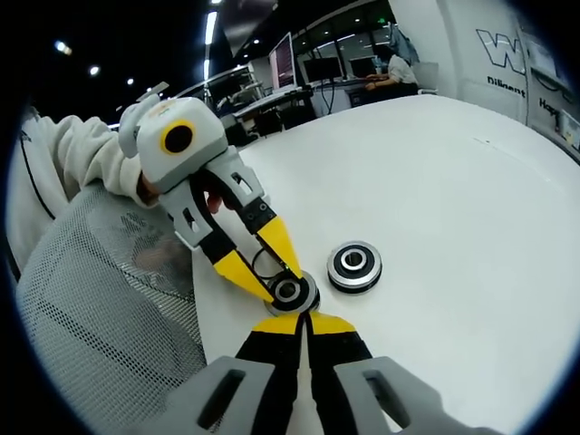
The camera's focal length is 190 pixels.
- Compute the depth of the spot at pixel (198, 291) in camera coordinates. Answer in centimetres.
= 18.0
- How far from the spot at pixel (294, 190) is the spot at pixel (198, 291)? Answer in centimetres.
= 18.2
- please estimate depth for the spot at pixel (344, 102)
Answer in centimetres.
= 166.6
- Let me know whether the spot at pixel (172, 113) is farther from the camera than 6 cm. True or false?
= True.
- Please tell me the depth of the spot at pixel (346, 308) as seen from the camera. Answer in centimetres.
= 13.0
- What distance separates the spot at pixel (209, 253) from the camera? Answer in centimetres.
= 12.6
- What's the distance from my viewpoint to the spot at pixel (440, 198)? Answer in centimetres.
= 17.8
